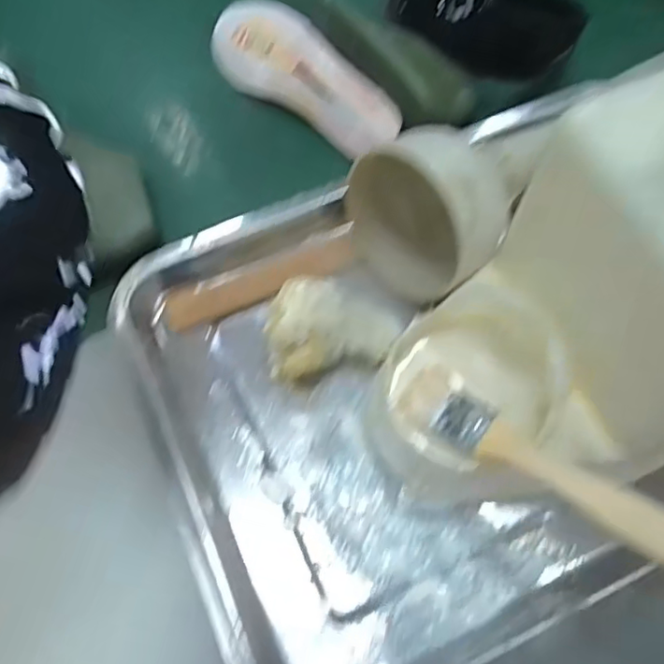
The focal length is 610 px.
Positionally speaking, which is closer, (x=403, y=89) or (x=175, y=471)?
(x=175, y=471)

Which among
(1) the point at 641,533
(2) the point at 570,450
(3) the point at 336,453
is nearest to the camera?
(1) the point at 641,533

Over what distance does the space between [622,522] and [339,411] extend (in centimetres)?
16.1

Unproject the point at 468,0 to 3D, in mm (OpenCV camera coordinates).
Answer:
(103, -250, 464)

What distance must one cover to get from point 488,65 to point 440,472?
36.7 centimetres

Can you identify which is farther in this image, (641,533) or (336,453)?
(336,453)

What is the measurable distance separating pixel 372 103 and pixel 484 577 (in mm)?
352

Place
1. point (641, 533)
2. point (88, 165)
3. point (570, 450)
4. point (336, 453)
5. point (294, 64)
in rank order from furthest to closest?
1. point (294, 64)
2. point (88, 165)
3. point (336, 453)
4. point (570, 450)
5. point (641, 533)

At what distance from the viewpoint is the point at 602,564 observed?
0.31 m

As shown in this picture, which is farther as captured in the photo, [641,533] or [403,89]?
[403,89]

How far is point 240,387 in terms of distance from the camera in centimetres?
37.0

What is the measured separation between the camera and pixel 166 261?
384mm

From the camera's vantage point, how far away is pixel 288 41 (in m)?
0.51

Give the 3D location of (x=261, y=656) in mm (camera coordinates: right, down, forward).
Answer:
(-34, 156, 295)

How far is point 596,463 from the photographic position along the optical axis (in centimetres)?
30.0

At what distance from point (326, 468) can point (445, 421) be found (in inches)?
3.24

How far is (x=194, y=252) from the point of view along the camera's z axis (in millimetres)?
389

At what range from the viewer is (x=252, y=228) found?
39.7 centimetres

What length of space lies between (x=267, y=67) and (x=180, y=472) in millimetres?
351

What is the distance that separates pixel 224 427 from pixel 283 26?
34.4 centimetres

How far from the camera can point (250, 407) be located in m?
0.36

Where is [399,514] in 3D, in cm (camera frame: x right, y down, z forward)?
(3.7, 9.9, 33.3)

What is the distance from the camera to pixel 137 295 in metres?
0.38
